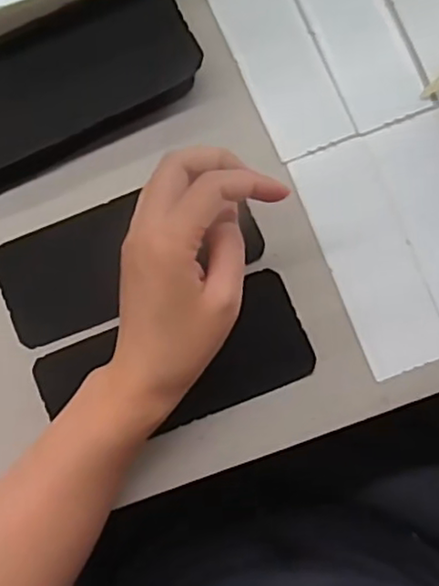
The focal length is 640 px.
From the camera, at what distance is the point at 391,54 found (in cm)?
42.8

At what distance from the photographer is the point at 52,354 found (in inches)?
15.41

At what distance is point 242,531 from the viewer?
0.483m

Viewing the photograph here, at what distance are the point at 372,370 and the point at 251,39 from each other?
0.744ft

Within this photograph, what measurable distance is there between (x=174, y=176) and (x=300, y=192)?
107mm

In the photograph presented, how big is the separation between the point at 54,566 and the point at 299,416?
16.6cm

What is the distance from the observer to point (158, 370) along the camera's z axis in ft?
1.093

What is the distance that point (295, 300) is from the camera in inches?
16.05

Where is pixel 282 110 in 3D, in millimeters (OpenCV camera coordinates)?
(39, -119, 421)

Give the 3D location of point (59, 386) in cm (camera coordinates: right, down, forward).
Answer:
(-10.1, 5.8, 38.9)

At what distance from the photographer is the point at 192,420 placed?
393 mm

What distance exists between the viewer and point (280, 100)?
42.2 cm

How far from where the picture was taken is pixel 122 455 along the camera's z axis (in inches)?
13.68

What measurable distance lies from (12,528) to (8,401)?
0.084 metres

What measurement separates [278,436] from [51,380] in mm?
144

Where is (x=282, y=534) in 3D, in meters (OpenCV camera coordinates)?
(0.044, 0.177, 0.477)

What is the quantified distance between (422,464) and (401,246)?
0.212 meters

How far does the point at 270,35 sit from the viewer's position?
425 mm
